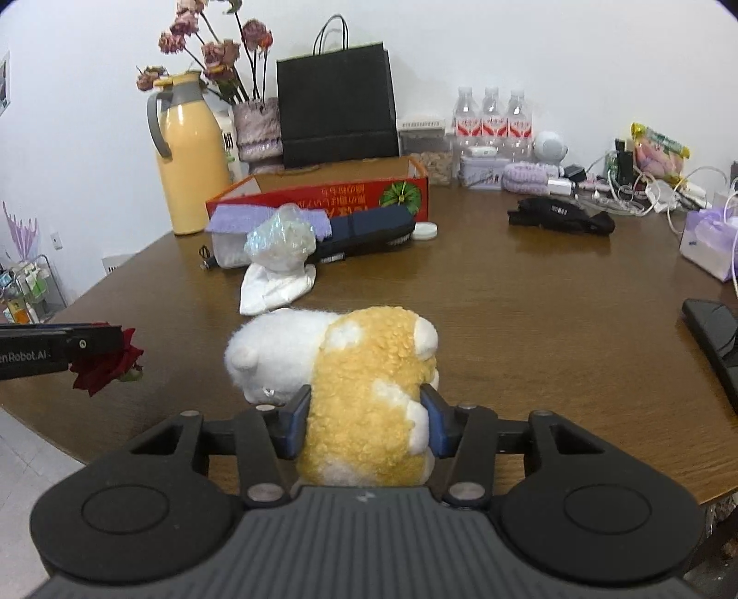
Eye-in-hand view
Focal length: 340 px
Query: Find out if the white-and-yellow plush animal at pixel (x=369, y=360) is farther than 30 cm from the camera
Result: no
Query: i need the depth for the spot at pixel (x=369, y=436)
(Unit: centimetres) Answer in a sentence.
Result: The z-distance from the camera to the spot at pixel (x=369, y=436) is 10.3 cm.
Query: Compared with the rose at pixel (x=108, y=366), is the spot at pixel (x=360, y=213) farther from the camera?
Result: yes
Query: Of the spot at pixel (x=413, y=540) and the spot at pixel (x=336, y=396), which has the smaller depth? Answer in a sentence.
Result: Looking at the spot at pixel (x=413, y=540) and the spot at pixel (x=336, y=396), the camera sits closer to the spot at pixel (x=413, y=540).
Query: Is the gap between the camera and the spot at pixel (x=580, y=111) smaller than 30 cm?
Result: no
